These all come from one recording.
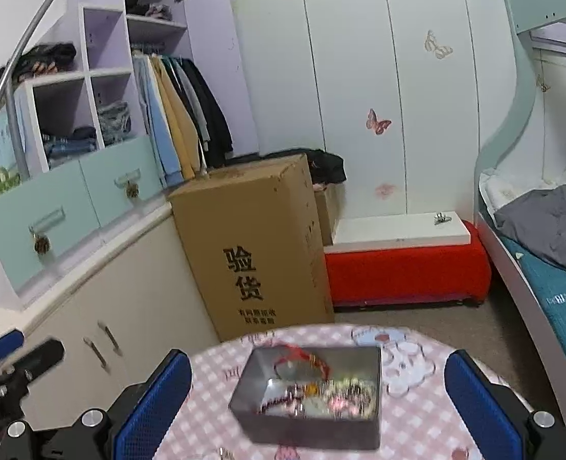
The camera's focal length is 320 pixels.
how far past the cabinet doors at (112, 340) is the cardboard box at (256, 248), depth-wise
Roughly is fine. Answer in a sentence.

With the cabinet doors at (112, 340) set to zero depth, the cardboard box at (256, 248) sits at 289 mm.

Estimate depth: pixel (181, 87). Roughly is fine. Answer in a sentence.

Pixel (181, 87) is at a depth of 1234 mm.

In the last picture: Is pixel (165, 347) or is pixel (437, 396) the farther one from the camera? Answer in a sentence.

Given pixel (165, 347) and pixel (437, 396), the farther one from the lens is pixel (165, 347).

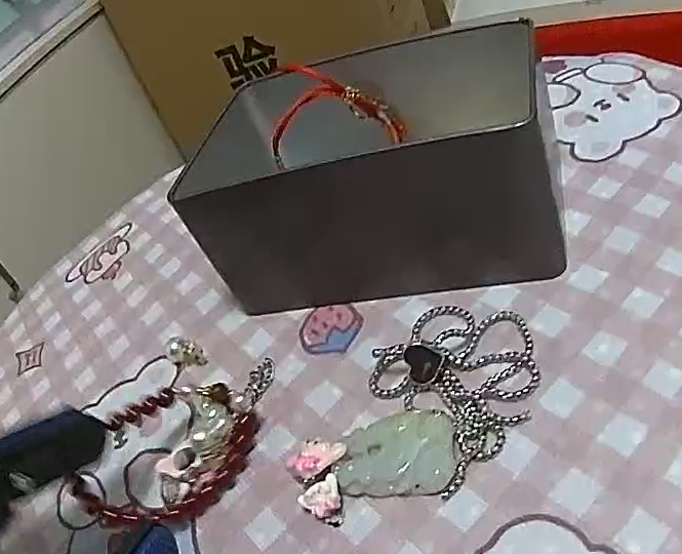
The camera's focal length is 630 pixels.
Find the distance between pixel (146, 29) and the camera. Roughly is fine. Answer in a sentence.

The image puts pixel (146, 29) at a depth of 982 mm.

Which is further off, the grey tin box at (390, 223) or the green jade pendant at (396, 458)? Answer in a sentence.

Between the grey tin box at (390, 223) and the green jade pendant at (396, 458), the object deeper in the scene is the grey tin box.

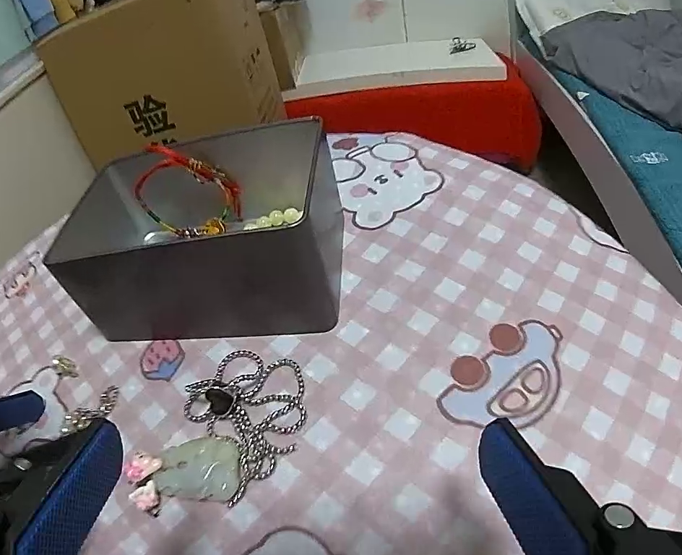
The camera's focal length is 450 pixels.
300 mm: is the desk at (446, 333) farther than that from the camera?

No

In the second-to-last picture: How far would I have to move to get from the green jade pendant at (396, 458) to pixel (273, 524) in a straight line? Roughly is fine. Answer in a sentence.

distance from the green jade pendant at (396, 458) to pixel (273, 524) is roughly 48 mm

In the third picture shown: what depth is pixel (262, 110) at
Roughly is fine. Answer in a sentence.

Pixel (262, 110) lies at roughly 976 mm from the camera.

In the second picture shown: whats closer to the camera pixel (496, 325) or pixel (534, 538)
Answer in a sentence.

In the comparison between pixel (496, 325) and pixel (534, 538), the closer to the camera is pixel (534, 538).

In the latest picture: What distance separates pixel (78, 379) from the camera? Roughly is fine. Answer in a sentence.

Pixel (78, 379) has a depth from the camera of 222 mm.

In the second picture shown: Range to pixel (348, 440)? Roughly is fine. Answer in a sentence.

Pixel (348, 440) sits 205 mm from the camera.

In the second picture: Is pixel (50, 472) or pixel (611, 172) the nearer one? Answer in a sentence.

Comparing how far pixel (50, 472) and pixel (611, 172) are from the camera, the nearer is pixel (50, 472).

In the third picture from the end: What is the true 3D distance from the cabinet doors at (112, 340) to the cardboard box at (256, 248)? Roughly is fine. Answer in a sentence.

The 3D distance between the cabinet doors at (112, 340) and the cardboard box at (256, 248) comes to 547 mm.

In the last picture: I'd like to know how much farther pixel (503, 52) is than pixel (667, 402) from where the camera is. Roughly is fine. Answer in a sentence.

Relative to the camera, pixel (503, 52) is deeper than pixel (667, 402) by 1230 mm.

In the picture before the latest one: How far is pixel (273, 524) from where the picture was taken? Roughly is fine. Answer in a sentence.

The image puts pixel (273, 524) at a depth of 198 mm.

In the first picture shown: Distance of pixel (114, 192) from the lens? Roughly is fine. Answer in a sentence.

The estimated depth of pixel (114, 192) from the camera is 961 mm.

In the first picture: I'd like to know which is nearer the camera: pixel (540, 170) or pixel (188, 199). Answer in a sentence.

Pixel (540, 170) and pixel (188, 199) differ in depth, and the closer of them is pixel (188, 199).

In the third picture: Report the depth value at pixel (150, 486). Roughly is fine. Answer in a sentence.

The distance between the camera and pixel (150, 486) comes out to 166 mm.

